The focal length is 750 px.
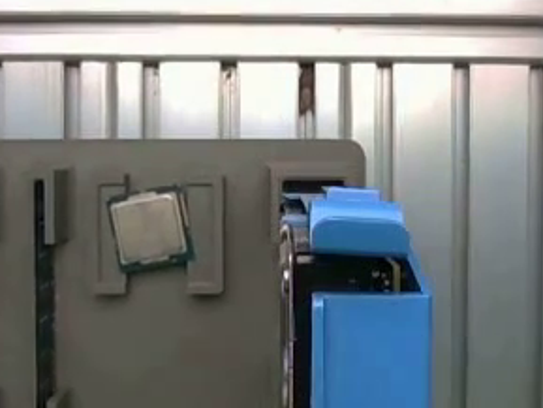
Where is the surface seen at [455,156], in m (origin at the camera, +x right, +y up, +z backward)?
(0.096, 0.025, -0.381)

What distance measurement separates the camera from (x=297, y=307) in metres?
0.125

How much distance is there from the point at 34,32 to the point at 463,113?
224 mm

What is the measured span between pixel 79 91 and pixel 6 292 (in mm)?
107

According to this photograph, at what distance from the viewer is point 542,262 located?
1.259 feet

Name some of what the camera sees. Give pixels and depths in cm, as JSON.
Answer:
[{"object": "processor chip", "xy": [153, 230], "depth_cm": 36.3}, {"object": "disk", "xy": [369, 354], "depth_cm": 11.9}, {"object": "grey fixture plate", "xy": [76, 361], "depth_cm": 38.1}]

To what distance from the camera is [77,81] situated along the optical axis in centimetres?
38.2

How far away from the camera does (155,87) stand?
38.2 cm

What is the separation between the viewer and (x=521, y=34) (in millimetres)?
377

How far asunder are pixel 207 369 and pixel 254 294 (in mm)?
45

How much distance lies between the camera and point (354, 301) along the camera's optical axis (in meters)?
0.119

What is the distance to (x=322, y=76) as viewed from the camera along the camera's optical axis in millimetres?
379

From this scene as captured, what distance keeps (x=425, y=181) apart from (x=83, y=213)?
0.173 metres

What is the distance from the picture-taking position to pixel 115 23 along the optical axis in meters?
0.378

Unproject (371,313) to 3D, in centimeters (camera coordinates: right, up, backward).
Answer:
(1.6, -1.7, -11.9)
